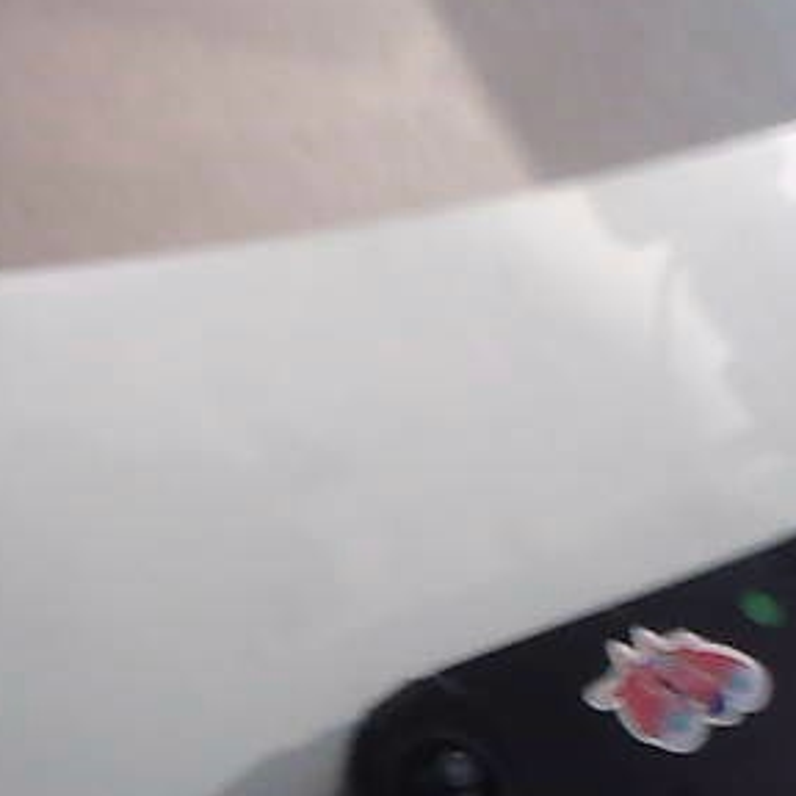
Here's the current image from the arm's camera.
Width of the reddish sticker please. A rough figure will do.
approx. 4 cm
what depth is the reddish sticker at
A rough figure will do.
approx. 35 cm
